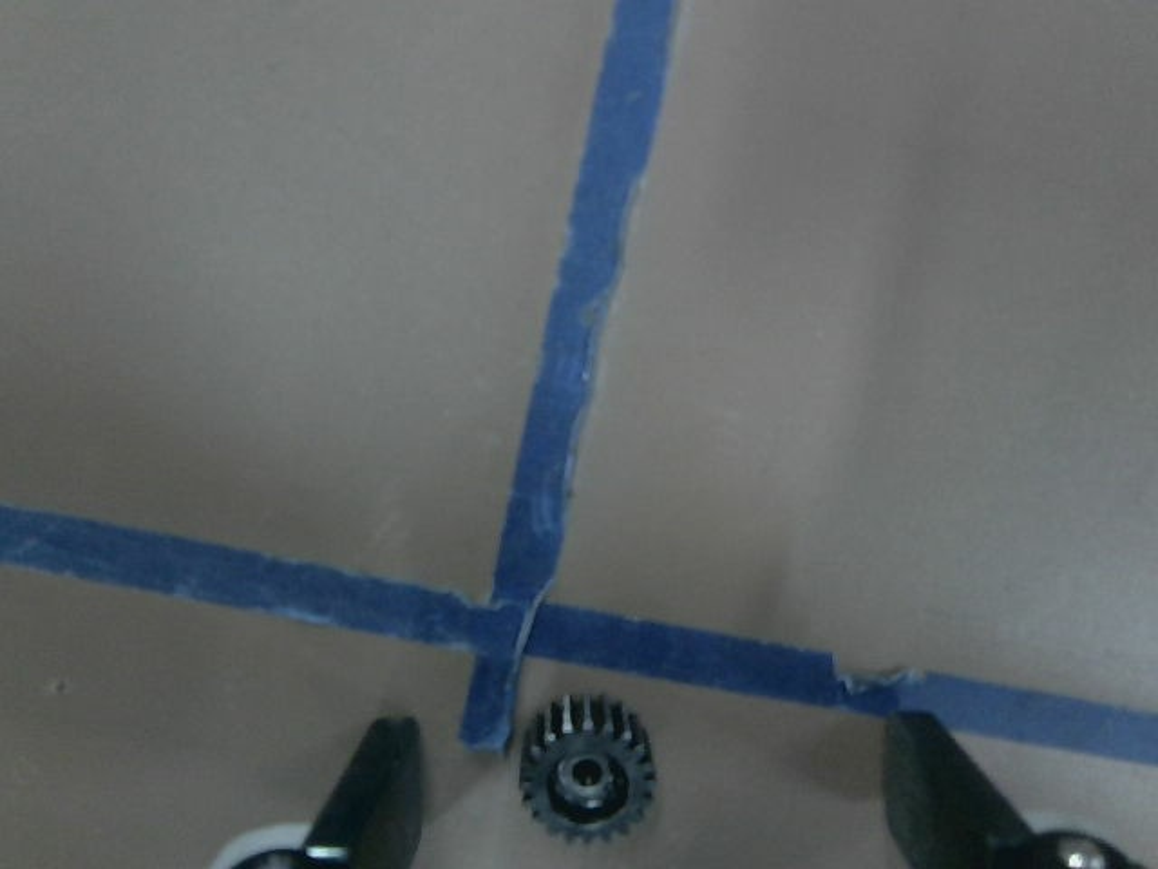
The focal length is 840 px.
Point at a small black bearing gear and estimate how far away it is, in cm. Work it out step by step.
Position in the image: (585, 770)
Opposite edges: (522, 768), (654, 768)
Size in pixels = 654 - 522 = 132 px
Actual size: about 2.2 cm
Distance = focal length * actual size / size in pixels = 840 * 2.2 / 132 = 14.0 cm
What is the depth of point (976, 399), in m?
0.136
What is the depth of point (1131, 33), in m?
0.126
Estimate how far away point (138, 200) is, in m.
0.124
